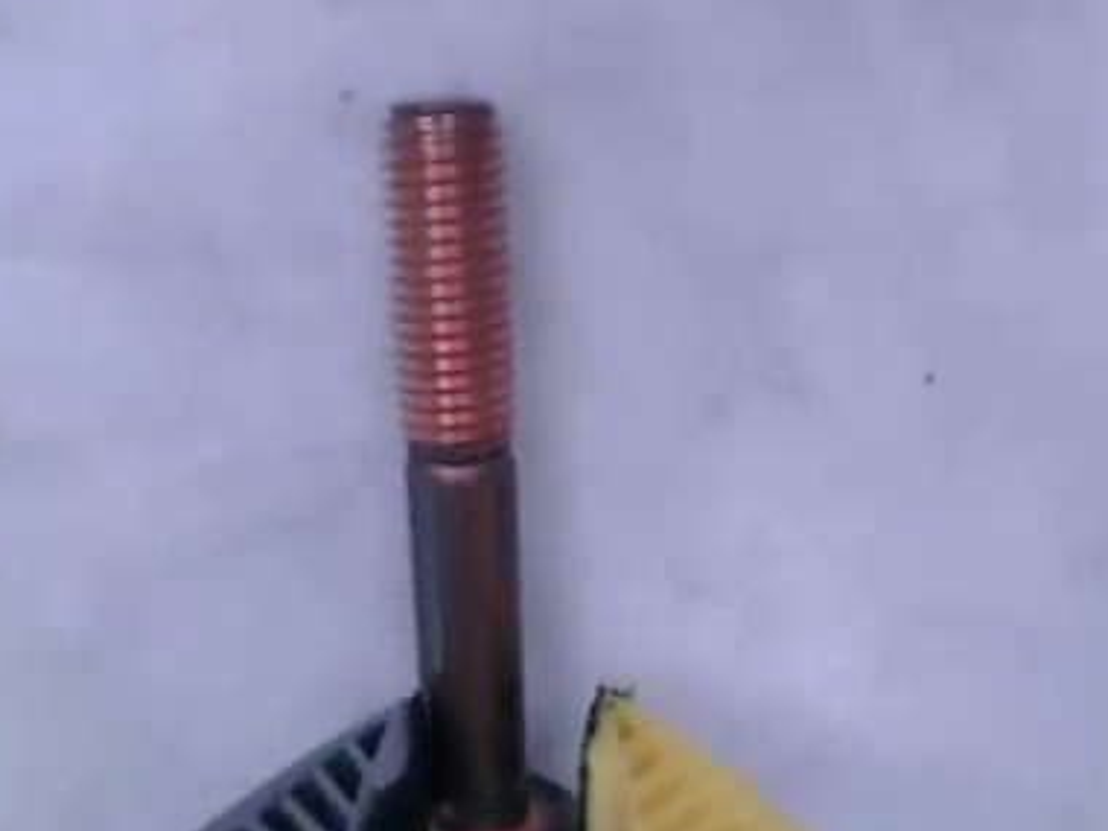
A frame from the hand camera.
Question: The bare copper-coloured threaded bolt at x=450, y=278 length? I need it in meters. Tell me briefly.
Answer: The longest visible dimension of the bare copper-coloured threaded bolt at x=450, y=278 is 0.031 m.

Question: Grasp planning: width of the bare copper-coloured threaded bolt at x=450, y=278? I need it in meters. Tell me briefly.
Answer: The bare copper-coloured threaded bolt at x=450, y=278 is roughly 0.010 m across.

